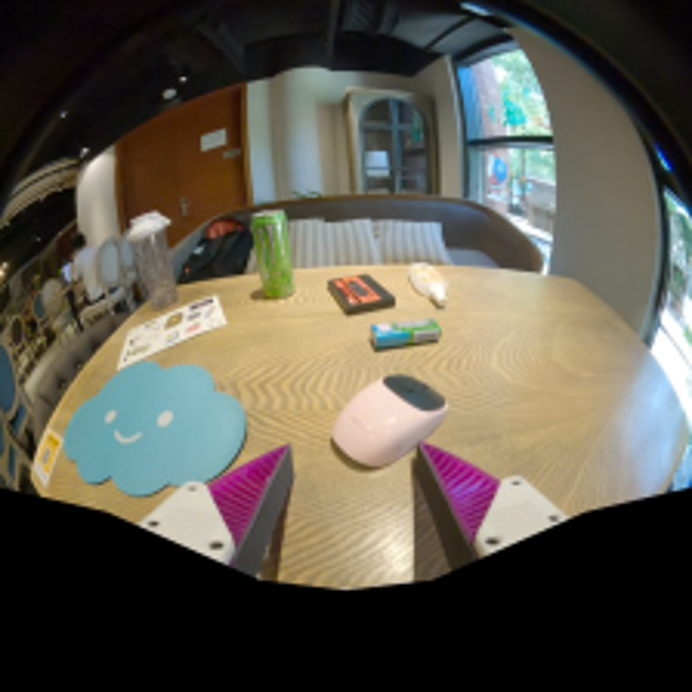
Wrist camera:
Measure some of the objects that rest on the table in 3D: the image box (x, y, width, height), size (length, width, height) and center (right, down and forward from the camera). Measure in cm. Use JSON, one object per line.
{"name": "pink computer mouse", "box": [334, 374, 114, 92], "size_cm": [8.9, 5.6, 3.3], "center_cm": [3.7, 6.2, 21.1]}

